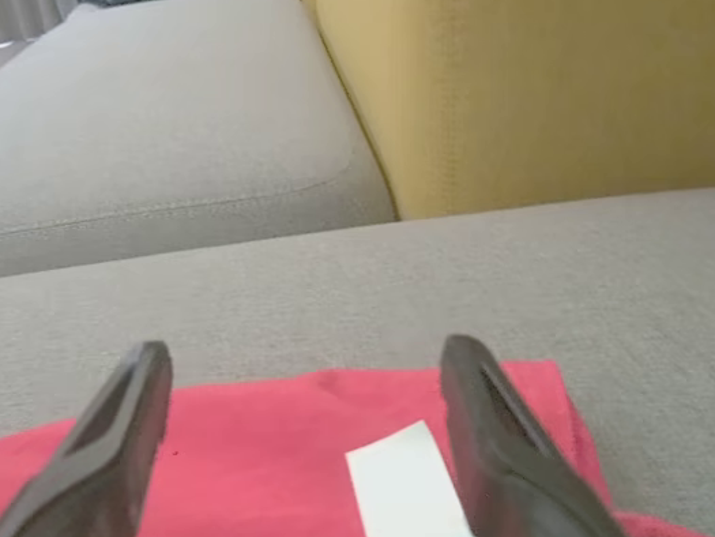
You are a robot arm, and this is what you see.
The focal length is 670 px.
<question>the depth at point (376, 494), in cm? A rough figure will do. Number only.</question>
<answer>17</answer>
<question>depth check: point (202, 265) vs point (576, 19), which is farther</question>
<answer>point (576, 19)</answer>
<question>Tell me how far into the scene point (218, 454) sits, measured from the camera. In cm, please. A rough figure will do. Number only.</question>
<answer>21</answer>
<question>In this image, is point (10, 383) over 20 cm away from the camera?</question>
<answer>yes</answer>
